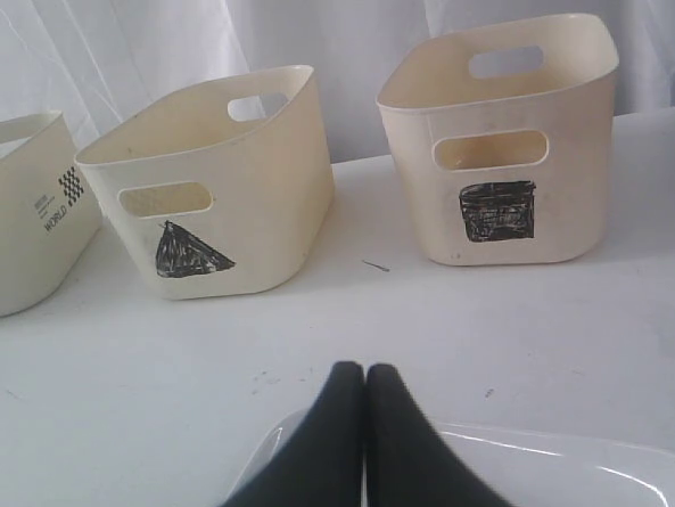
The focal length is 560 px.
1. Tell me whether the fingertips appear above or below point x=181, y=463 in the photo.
In the photo, the fingertips are above point x=181, y=463.
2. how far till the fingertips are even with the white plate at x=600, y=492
Close to 5.5 inches.
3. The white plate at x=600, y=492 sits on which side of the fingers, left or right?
Should be right.
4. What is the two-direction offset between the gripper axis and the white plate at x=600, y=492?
It's 5.2 inches to the right and 6.1 inches down.
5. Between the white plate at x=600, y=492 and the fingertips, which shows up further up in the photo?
In the photo, the fingertips appear further up.
